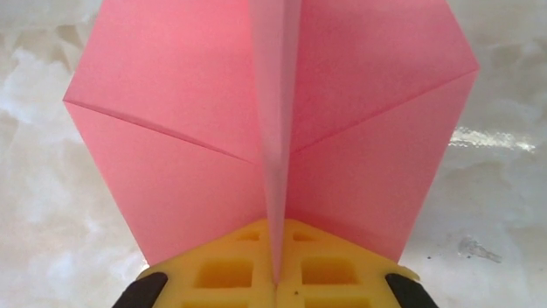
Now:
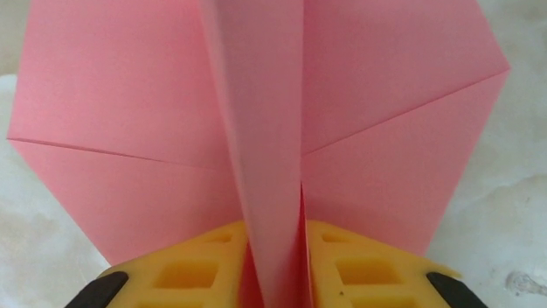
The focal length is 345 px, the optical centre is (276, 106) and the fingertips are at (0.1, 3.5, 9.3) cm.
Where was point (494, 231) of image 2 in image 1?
[450, 204]
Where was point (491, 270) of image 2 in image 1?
[448, 235]
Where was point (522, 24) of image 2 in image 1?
[476, 46]
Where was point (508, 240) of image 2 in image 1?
[462, 212]
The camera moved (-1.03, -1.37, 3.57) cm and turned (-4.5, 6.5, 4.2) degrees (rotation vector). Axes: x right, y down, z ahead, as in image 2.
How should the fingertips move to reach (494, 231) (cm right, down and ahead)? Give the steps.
Same point in image 1: (450, 204)
Lens distortion: small
Corrected for the turn = (450, 204) rotated by (4.5, -6.5, -4.2) degrees = (406, 161)
Shift in x = 406 - 494 = -88 px
Pixels from centre = 406 - 276 = 130 px
Depth = (focal length · move right - pixels from centre · move ahead) / shift = (345 · (-1.03) - 130 · 3.57) / (-88) = (-355.35 - 464.1) / (-88) = -819.45 / (-88) = 9.3 cm
Right of the camera = (x - centre x) · depth / focal length = (494 - 276) · 9.3 / 345 = 5.9 cm
Down from the camera = (y - centre y) · depth / focal length = (231 - 106) · 9.3 / 345 = 3.4 cm
Offset = (right, down, depth) - fingertips = (5.9, 3.4, 9.3) - (0.1, 3.5, 9.3) = (5.8, -0.1, 0.0) cm
Is that point where the fingertips would close? no
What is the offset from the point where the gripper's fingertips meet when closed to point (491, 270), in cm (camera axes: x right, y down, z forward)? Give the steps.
Same point in image 1: (448, 235)
Lens distortion: small
Corrected for the turn = (448, 235) rotated by (4.5, -6.5, -4.2) degrees = (405, 189)
Shift in x = 405 - 491 = -86 px
Pixels from centre = 405 - 276 = 129 px
Depth = (focal length · move right - pixels from centre · move ahead) / shift = (345 · (-1.03) - 129 · 3.57) / (-86) = (-355.35 - 460.53) / (-86) = -815.88 / (-86) = 9.5 cm
Right of the camera = (x - centre x) · depth / focal length = (491 - 276) · 9.5 / 345 = 5.9 cm
Down from the camera = (y - centre y) · depth / focal length = (270 - 106) · 9.5 / 345 = 4.5 cm
Offset = (right, down, depth) - fingertips = (5.9, 4.5, 9.5) - (0.1, 3.5, 9.3) = (5.8, 1.0, 0.2) cm
Is that point where the fingertips would close? no
